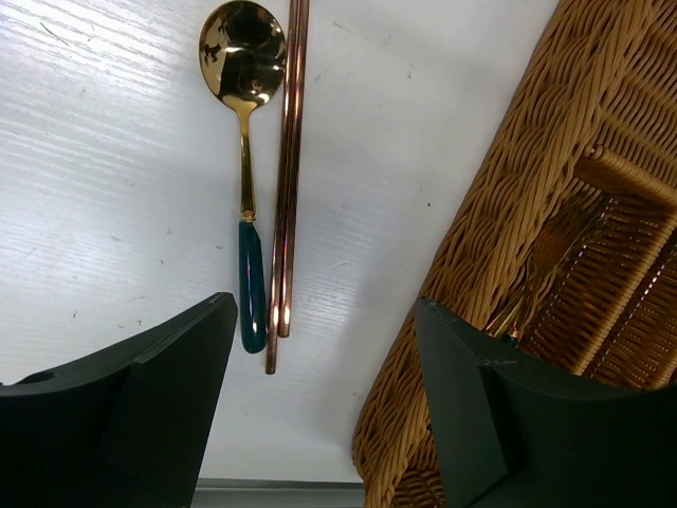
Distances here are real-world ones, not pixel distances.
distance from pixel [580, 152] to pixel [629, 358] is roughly 21 cm
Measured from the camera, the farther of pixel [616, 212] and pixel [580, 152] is pixel [616, 212].
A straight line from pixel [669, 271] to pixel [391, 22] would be 28 cm long.
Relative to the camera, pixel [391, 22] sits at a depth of 21 cm.
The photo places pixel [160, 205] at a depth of 21 cm.
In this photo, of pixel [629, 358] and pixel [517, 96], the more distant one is pixel [629, 358].
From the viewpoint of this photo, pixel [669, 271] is 31 cm away.
